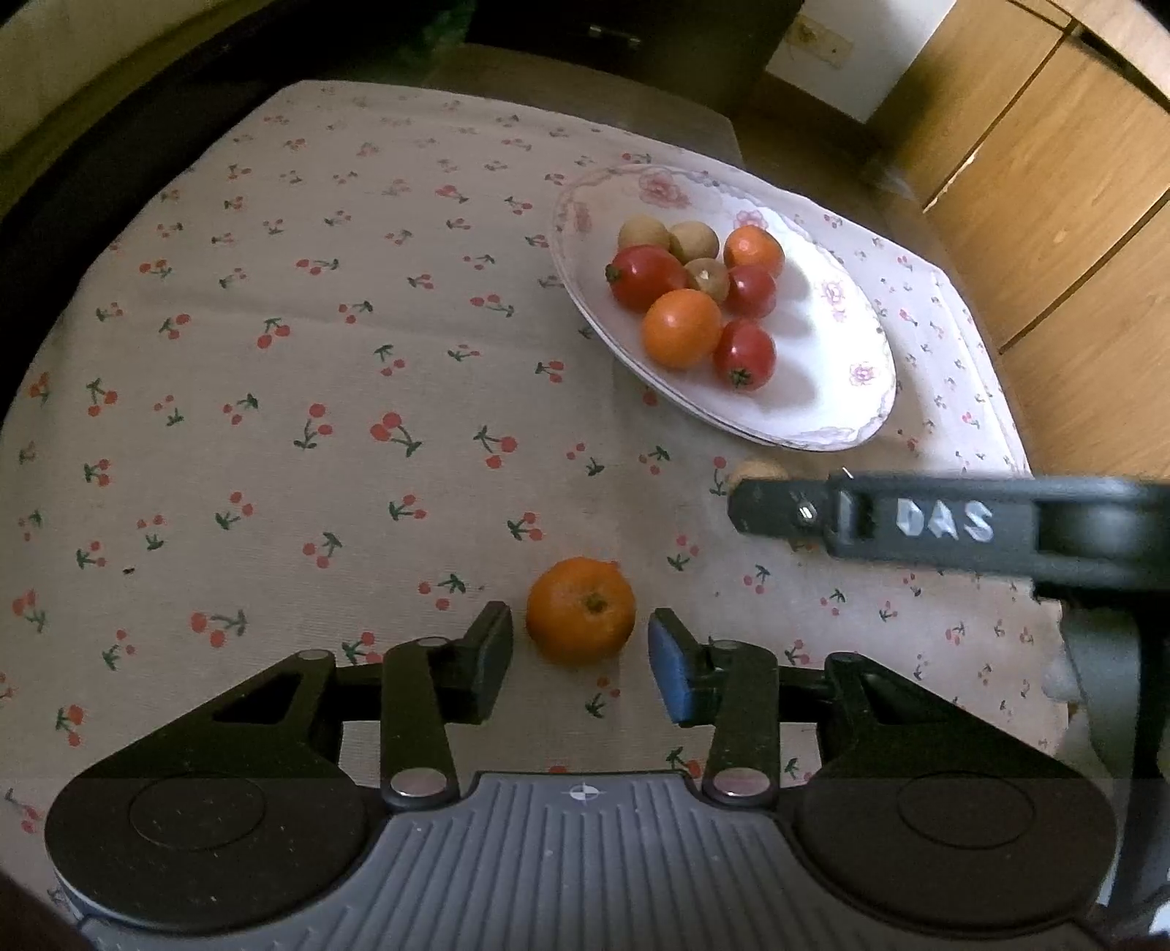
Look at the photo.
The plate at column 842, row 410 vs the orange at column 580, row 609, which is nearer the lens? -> Should be the orange.
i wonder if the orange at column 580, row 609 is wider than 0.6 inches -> Yep.
